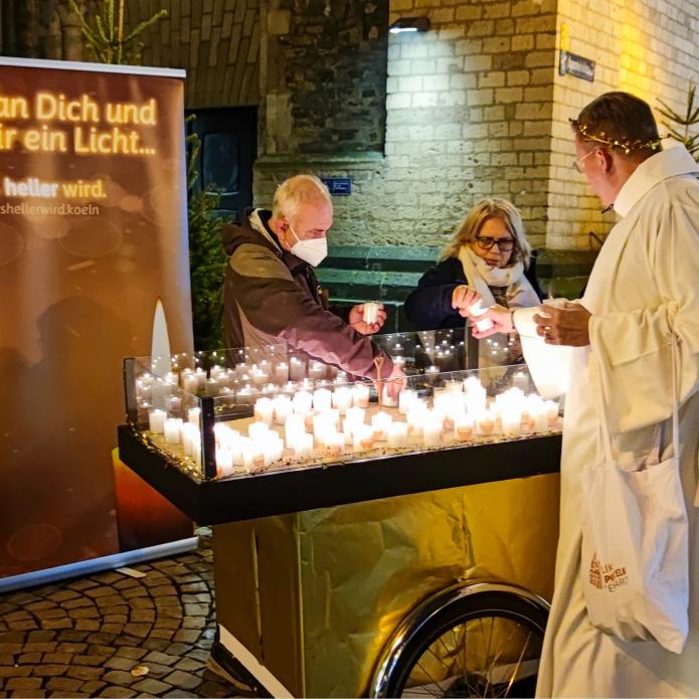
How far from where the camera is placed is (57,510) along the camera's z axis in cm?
445

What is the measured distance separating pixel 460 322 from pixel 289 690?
91.1 inches

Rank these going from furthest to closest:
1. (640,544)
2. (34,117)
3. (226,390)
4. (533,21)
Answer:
(533,21)
(34,117)
(226,390)
(640,544)

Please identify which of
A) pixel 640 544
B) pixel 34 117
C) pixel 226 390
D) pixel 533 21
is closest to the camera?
pixel 640 544

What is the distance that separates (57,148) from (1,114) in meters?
0.28

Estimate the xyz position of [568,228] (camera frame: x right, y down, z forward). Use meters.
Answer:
(2.22, -1.22, 8.85)

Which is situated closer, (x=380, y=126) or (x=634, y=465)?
(x=634, y=465)

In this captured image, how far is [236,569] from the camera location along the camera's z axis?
3096mm

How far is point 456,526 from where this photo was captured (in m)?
2.76

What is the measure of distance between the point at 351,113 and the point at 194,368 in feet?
22.8

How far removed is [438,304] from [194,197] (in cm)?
256

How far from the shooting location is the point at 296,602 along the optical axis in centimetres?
258

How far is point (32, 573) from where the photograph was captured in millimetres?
4441

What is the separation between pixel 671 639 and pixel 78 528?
315 centimetres

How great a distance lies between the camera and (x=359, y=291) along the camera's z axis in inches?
376

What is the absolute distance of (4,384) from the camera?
420 centimetres

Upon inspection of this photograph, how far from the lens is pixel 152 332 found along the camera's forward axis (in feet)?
15.0

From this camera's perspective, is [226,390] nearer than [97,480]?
Yes

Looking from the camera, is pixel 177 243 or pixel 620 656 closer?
pixel 620 656

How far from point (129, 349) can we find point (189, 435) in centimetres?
200

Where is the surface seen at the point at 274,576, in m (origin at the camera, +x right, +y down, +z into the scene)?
(-0.24, 0.71, 2.74)

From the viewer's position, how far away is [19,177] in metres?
4.03

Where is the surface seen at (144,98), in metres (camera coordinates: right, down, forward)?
(-1.01, -1.24, 4.31)
